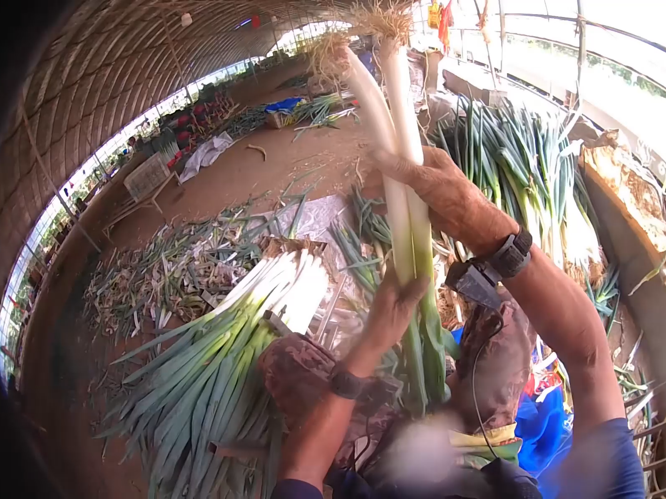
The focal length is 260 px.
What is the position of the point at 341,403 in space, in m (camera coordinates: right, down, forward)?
(0.005, 0.213, 0.308)

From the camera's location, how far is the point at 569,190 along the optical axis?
0.71 meters

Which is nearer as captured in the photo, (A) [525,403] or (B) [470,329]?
(B) [470,329]

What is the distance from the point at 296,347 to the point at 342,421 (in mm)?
190

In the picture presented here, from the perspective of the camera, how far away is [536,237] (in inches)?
28.59

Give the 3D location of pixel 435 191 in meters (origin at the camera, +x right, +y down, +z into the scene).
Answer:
(0.097, -0.056, 0.227)

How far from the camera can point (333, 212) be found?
1.61 meters

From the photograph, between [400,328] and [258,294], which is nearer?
[400,328]

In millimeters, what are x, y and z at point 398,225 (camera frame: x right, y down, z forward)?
(78, -29, 301)

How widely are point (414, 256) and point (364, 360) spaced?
0.15 metres

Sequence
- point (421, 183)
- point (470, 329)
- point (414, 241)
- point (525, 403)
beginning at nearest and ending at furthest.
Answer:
point (421, 183) < point (414, 241) < point (470, 329) < point (525, 403)

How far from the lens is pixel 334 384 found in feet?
1.03

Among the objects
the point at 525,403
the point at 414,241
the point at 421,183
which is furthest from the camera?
the point at 525,403

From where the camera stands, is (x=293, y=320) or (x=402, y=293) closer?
(x=402, y=293)

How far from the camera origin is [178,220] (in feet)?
7.22

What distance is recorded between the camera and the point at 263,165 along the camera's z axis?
7.863 ft

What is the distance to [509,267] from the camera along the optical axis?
0.21m

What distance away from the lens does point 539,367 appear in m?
0.59

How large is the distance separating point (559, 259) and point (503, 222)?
809mm

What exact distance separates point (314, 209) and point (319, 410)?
145.9 centimetres

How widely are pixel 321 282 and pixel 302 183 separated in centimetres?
121.3

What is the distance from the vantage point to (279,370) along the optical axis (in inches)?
17.62

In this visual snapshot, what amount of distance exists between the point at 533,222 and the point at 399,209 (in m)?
0.80
